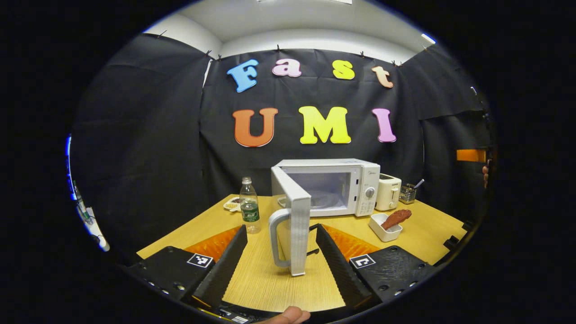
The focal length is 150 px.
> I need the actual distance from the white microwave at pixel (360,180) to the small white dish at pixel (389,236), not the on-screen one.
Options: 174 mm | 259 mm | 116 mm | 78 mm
259 mm
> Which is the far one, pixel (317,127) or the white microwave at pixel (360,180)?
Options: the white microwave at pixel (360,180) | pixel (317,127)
pixel (317,127)
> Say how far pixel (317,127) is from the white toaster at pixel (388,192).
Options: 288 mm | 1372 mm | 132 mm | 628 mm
628 mm
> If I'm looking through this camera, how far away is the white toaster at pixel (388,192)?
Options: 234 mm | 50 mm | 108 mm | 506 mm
506 mm
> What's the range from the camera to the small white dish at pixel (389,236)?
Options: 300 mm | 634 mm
300 mm
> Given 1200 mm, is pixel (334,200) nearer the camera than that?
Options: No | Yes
Yes
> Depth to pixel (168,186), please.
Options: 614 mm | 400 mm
614 mm
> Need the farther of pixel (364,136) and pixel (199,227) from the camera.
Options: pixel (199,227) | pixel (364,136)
pixel (364,136)
